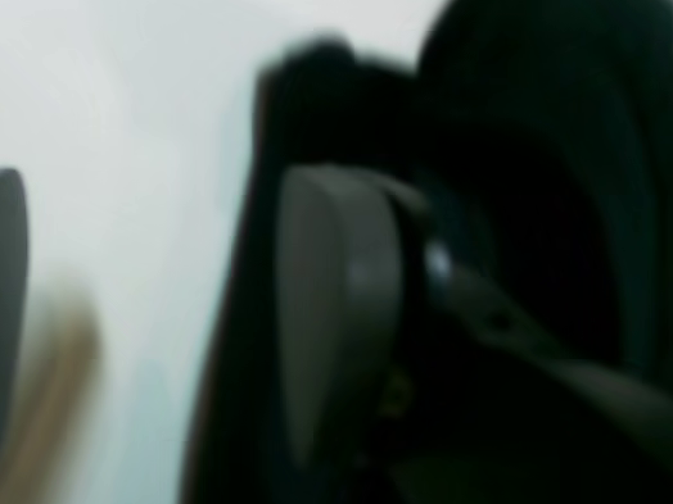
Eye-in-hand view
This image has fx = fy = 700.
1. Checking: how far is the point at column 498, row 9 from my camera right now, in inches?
9.7
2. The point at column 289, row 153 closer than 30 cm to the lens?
yes
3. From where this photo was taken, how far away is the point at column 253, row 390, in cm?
19.2
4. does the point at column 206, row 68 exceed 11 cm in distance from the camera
yes
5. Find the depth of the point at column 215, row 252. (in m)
0.185
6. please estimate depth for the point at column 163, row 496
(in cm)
18.6
